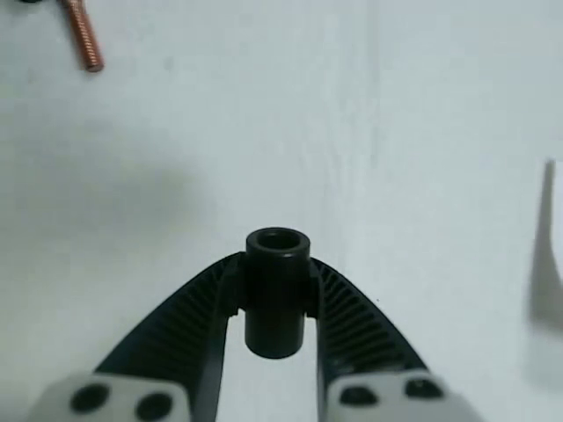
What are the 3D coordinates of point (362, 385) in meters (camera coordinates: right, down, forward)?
(0.014, 0.034, 0.078)

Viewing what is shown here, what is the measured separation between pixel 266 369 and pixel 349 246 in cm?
7.2

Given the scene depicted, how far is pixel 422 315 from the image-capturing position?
201 millimetres

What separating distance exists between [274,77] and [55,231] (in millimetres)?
126

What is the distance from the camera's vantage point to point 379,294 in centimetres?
19.9

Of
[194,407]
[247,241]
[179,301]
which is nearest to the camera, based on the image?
[194,407]

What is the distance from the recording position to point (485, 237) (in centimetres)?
20.5

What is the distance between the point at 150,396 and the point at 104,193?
0.14m

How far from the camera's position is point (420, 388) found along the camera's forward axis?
0.08 m

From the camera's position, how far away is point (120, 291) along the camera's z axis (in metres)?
0.19

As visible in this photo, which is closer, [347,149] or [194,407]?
[194,407]

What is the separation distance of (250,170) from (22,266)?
11.3cm

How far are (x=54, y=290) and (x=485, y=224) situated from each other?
212 mm

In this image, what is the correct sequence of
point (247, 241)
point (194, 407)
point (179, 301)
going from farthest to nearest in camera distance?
point (247, 241) → point (179, 301) → point (194, 407)

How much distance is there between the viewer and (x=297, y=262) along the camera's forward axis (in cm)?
12.3

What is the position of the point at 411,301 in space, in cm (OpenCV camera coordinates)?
(6.1, 4.6, 20.0)

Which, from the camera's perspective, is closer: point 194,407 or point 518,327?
point 194,407

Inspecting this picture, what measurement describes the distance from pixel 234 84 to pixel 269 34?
0.100 ft

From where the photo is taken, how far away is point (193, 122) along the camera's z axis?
0.625 ft

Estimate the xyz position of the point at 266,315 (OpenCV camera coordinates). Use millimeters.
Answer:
(-8, 33, 127)

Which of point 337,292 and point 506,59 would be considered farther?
point 506,59

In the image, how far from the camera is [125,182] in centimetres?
18.7

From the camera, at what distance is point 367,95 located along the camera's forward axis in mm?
200
